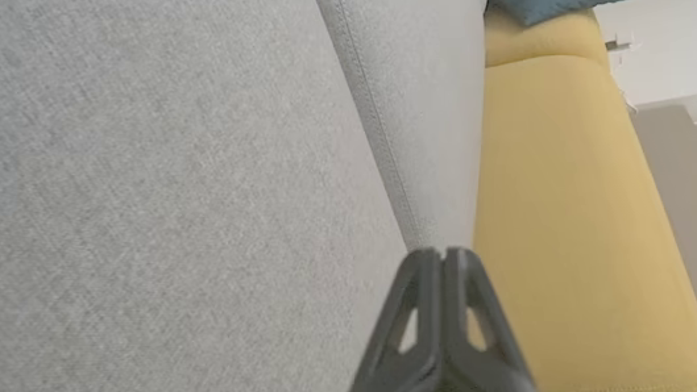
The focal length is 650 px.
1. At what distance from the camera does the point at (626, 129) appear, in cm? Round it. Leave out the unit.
132
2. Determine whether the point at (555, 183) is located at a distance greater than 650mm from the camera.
yes
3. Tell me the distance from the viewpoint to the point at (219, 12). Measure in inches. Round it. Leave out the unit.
11
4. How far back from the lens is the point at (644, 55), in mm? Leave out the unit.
2198
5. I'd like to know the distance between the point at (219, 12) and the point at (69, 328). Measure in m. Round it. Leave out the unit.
0.15
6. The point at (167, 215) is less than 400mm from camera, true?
yes
